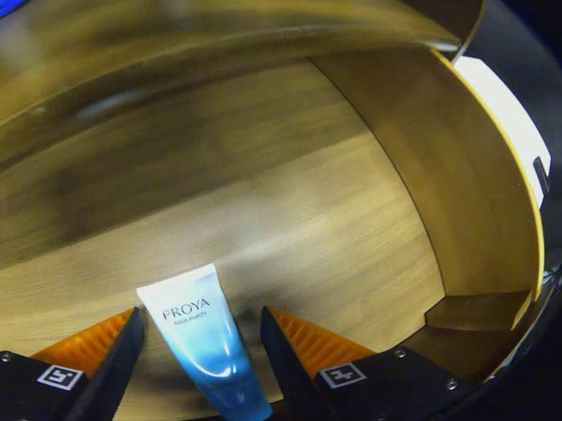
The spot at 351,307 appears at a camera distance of 16.3 centimeters.
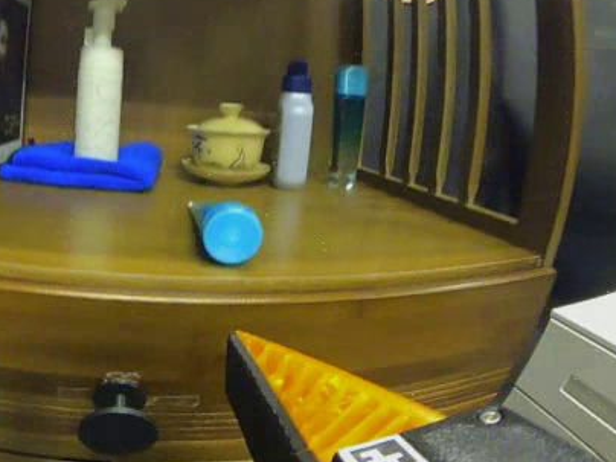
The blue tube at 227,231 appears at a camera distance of 24.7 centimeters.
